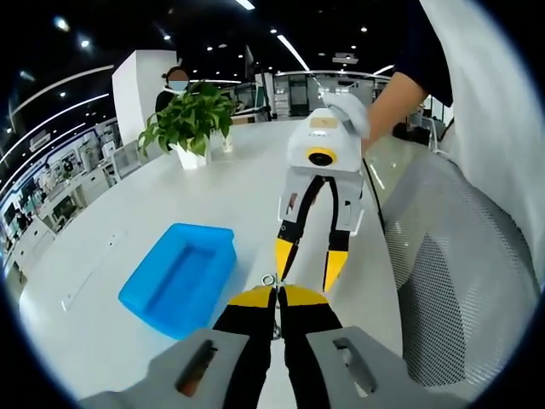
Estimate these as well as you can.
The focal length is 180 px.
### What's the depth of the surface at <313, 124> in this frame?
14.4 centimetres

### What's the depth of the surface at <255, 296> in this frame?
9.4 centimetres

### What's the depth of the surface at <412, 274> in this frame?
19.4 centimetres

